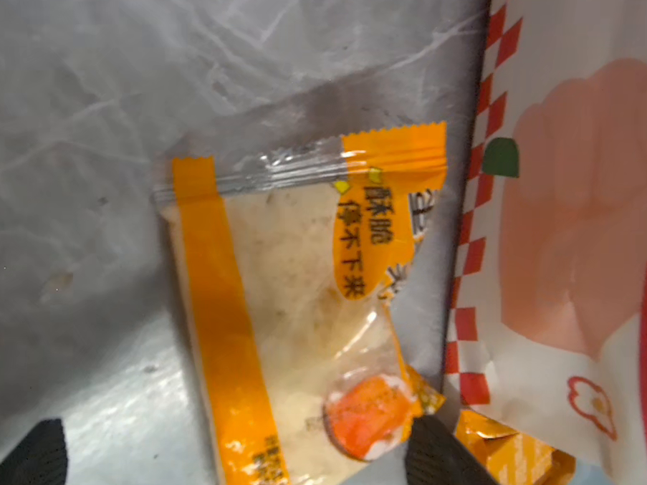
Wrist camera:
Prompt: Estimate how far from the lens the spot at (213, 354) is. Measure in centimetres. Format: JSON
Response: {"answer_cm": 11.9}

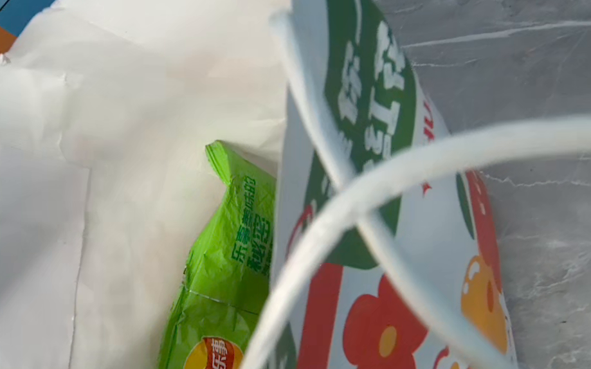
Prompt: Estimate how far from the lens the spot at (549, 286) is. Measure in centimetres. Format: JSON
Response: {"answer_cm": 28.8}

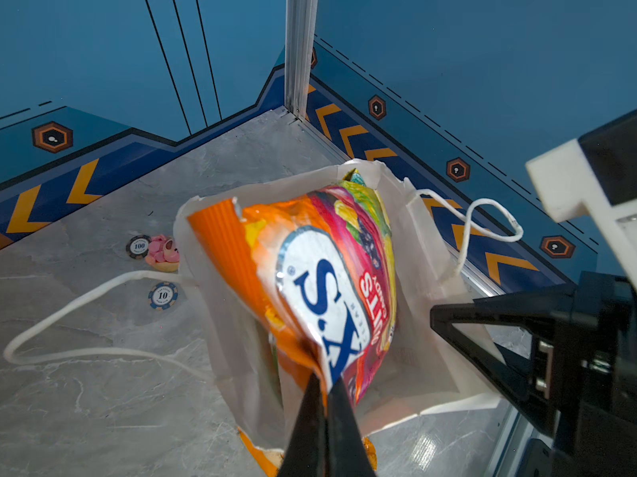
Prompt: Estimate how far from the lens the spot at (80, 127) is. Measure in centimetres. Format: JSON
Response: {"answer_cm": 40.9}

